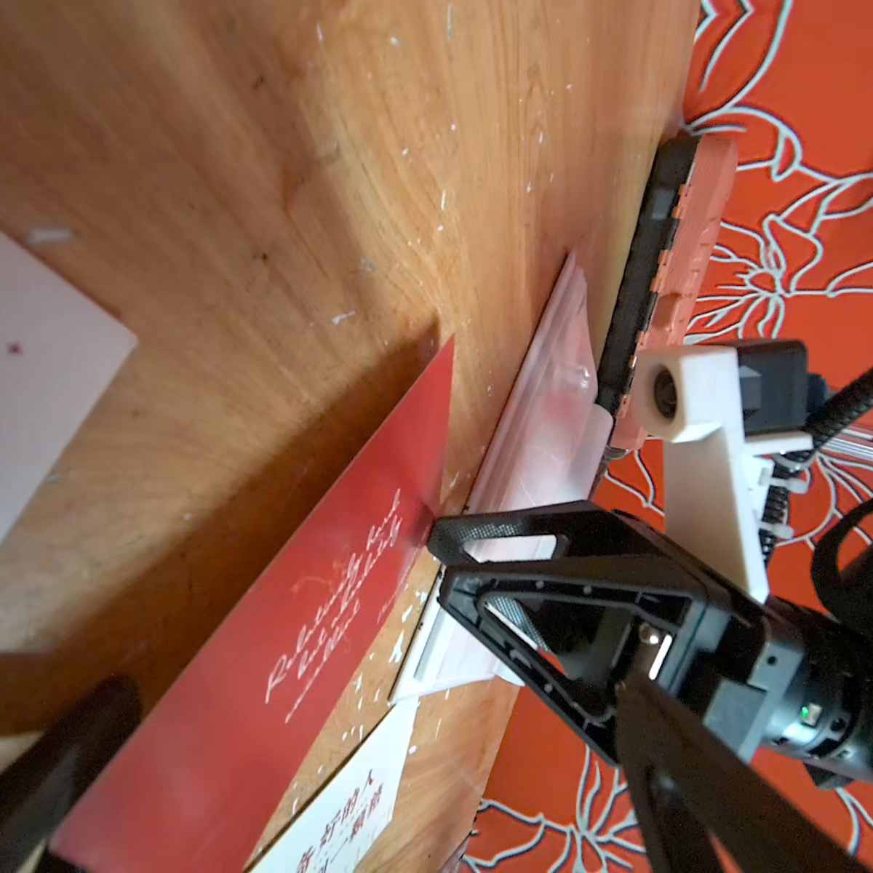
If they were matching objects, which would take up fewer pixels in this wrist-camera shot, the white card at (325, 841) or the red card at (320, 613)? The white card.
Using screen coordinates where y increases downward, is the dy needed to move a cursor from the red card at (320, 613) to the white card at (325, 841) negative or positive? Positive.
